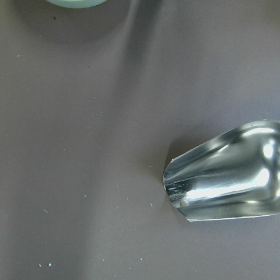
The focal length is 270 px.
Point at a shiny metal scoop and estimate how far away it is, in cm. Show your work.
Location: (240, 172)
Opposite edges: (236, 127), (244, 217)
Apparent size = sqrt((244 - 236)**2 + (217 - 127)**2) = 90 px
True size ~ 9.6 cm
Depth = focal length * true size / apparent size = 270 * 9.6 / 90 = 28.8 cm
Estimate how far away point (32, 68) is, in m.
0.300
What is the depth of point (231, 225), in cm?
30.8
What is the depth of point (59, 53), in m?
0.301
